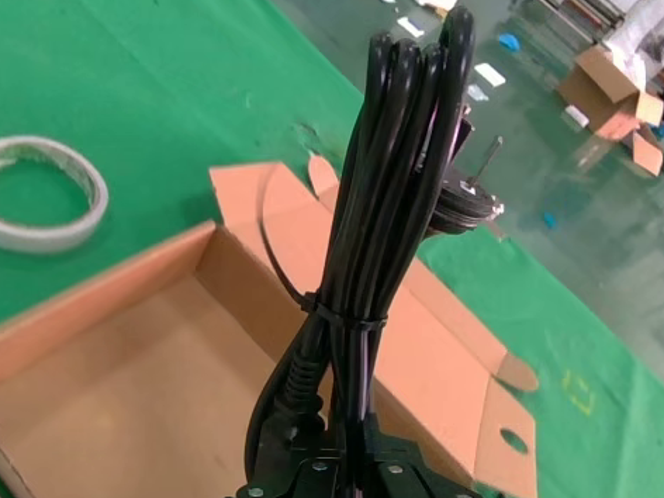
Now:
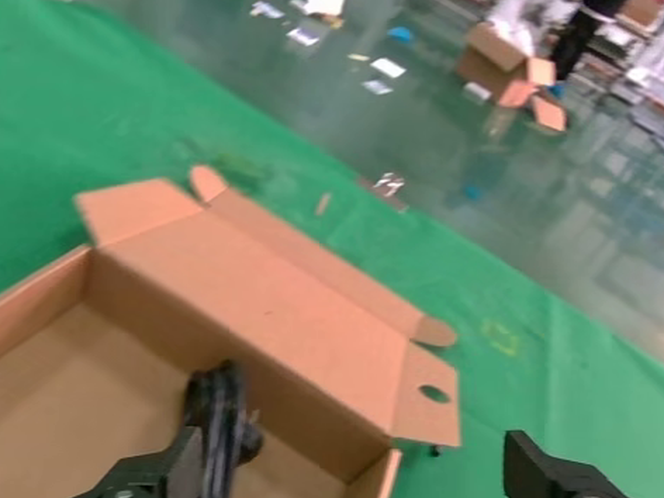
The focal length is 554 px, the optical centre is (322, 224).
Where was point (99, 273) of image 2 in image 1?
[217, 251]
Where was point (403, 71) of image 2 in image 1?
[503, 80]
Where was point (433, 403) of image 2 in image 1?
[513, 450]
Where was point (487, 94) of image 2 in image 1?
[586, 121]
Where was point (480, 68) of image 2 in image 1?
[585, 92]
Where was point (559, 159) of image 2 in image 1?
[644, 202]
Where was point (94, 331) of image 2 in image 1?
[203, 304]
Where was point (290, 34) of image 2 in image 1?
[399, 21]
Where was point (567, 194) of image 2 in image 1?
[644, 240]
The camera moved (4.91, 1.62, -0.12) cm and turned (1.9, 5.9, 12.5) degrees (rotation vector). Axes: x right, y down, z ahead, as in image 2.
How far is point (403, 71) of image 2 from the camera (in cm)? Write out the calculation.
In image 1: (503, 80)
Lens distortion: small
With the camera's turn undone = (503, 80) rotated by (-1.9, -5.9, -12.5) degrees = (409, 74)
Shift in x = 409 - 403 = 6 px, too small to triangulate
Depth ~ 404.2 cm
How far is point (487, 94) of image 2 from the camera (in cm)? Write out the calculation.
In image 1: (586, 121)
Lens distortion: small
With the camera's turn undone = (586, 121) rotated by (-1.9, -5.9, -12.5) degrees = (493, 97)
Shift in x = 493 - 487 = 6 px, too small to triangulate
Depth ~ 402.4 cm
